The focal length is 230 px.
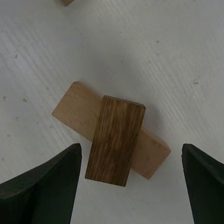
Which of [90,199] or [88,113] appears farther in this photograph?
[90,199]

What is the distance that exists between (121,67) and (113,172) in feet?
0.256

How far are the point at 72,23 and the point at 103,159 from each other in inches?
4.03

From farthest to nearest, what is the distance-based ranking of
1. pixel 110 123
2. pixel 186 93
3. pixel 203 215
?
pixel 186 93
pixel 110 123
pixel 203 215

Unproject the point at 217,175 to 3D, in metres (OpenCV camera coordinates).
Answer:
(0.041, 0.025, 0.086)

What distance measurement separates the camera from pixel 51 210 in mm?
96

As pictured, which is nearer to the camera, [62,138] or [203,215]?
[203,215]

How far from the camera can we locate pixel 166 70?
0.585 ft

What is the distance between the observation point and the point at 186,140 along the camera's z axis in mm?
185

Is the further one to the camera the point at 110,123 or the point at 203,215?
the point at 110,123

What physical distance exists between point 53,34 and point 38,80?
0.121 ft

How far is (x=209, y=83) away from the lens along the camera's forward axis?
17.8 cm

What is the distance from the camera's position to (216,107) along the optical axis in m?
0.180

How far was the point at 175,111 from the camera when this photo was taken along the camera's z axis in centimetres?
18.2

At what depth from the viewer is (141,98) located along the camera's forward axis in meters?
0.183

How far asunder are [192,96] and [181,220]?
10.7 cm

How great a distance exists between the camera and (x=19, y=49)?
0.598 ft

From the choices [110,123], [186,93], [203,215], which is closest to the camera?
[203,215]

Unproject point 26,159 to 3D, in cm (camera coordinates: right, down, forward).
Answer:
(-6.8, 3.8, 19.4)

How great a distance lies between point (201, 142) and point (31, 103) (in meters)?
0.139

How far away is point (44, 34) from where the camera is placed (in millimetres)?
180

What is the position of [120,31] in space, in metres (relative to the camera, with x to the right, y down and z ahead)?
(0.007, -0.061, 0.176)

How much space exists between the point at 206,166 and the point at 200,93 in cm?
9.5
